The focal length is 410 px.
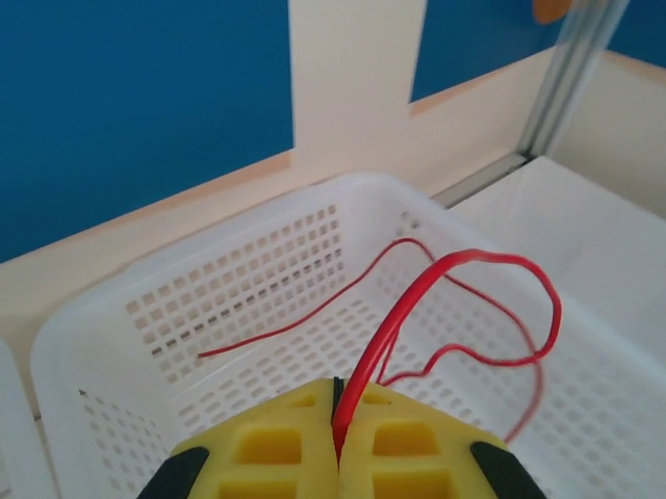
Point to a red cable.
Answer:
(458, 260)

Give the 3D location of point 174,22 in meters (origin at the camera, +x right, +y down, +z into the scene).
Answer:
(-0.081, -0.116, 0.206)

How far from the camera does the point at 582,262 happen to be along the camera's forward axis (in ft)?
1.345

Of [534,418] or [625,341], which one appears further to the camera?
[534,418]

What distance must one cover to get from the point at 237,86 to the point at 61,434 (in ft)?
0.676

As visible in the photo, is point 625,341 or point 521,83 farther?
point 521,83

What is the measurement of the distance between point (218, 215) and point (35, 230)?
0.111 m

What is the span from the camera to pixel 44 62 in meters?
0.183

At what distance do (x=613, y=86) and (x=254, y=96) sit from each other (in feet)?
1.488

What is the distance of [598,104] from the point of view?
50.3 cm

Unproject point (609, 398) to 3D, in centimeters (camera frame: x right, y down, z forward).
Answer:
(15.7, 8.6, 23.1)

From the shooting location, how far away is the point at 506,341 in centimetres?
27.3

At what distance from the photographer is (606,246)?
16.79 inches

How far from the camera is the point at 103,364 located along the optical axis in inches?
9.52

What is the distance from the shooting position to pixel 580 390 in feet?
0.796

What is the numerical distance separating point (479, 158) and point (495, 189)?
2.16 inches

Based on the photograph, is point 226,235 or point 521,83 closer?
point 226,235

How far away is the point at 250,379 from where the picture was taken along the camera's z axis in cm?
30.4
